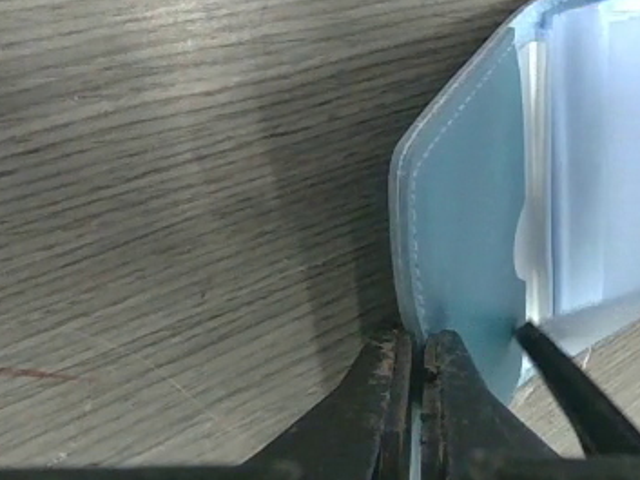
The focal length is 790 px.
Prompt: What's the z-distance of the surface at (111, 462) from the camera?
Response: 145 millimetres

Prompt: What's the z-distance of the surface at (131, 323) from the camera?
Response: 138 millimetres

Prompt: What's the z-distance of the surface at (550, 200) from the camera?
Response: 184 millimetres

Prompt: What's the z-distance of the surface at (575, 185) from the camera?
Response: 184 millimetres

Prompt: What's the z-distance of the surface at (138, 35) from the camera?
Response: 123 millimetres

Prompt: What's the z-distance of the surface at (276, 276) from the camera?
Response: 153 millimetres

